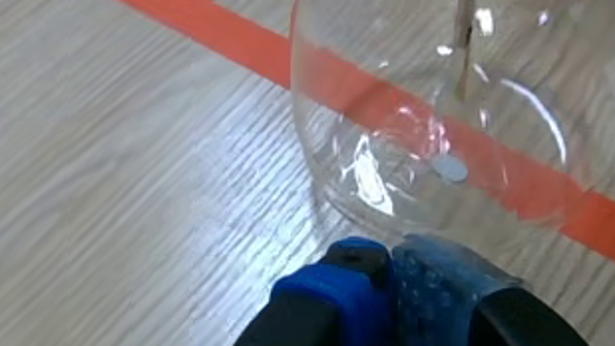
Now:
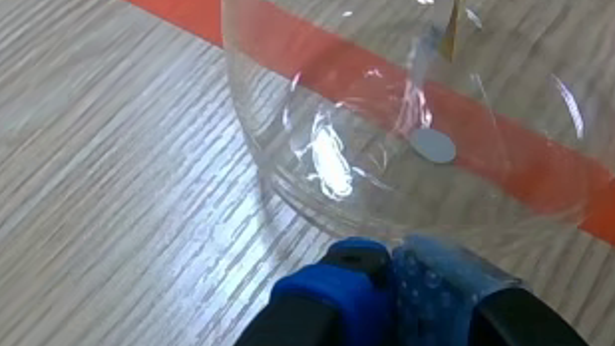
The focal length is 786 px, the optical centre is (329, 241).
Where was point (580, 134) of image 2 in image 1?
[564, 160]
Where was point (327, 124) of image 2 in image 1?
[366, 149]
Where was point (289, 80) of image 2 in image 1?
[337, 113]
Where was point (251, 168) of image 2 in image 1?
[308, 180]
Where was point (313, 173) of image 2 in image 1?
[355, 187]
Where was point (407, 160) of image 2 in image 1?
[428, 178]
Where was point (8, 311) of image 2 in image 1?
[121, 285]
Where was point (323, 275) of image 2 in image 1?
on the gripper
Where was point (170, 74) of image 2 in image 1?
[243, 107]
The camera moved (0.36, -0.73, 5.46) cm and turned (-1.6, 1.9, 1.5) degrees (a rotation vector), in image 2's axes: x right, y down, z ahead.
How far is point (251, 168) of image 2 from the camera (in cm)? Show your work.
Match in image 1: (308, 180)
Lens distortion: small
With the camera's turn undone = (308, 180) rotated by (1.6, -1.9, -1.5) degrees = (280, 159)
Disparity in x = 280 - 251 = 29 px
Pixels from centre = 280 - 329 = -49 px
Depth = (focal length · move right - pixels from centre · move ahead) / disparity = (786 · 0.36 - (-49) · 5.46) / 29 = (282.96 - (-267.54)) / 29 = 550.5 / 29 = 19.0 cm
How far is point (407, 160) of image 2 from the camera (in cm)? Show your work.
Match in image 1: (428, 178)
Lens distortion: small
With the camera's turn undone = (428, 178) rotated by (1.6, -1.9, -1.5) degrees = (400, 154)
Disparity in x = 400 - 407 = -7 px, too small to triangulate
Depth by eye ≈ 19.0 cm
